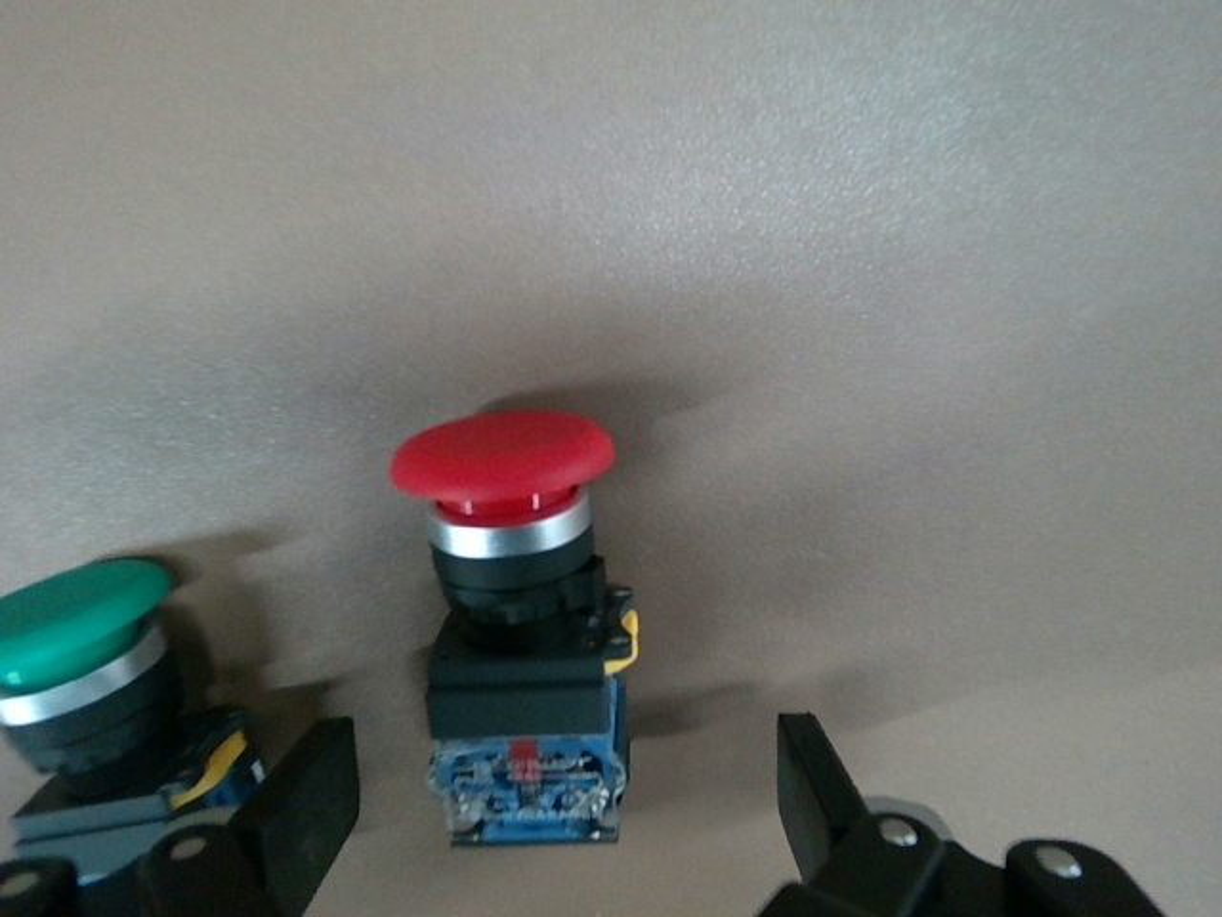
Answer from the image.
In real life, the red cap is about 3.7 cm long.
